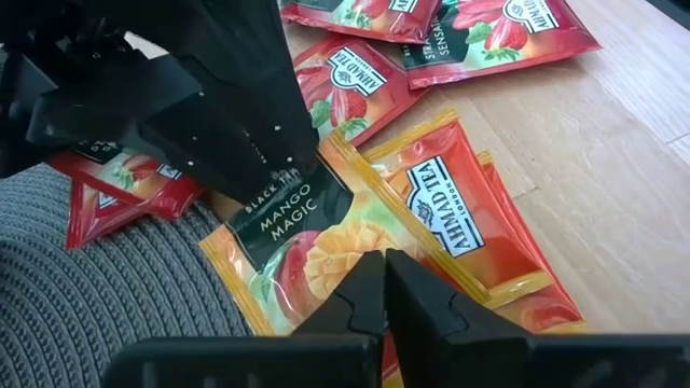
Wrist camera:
**Need the left-right offset of the top sachet near (313, 233) wrt the fingertips. Report lengths in centimeters. Use signs: + is right.**
-2.2

**From the tips of the fingers, how far forward along the approach axis is the top sachet near (313, 233) (centimeters)?**
1.3

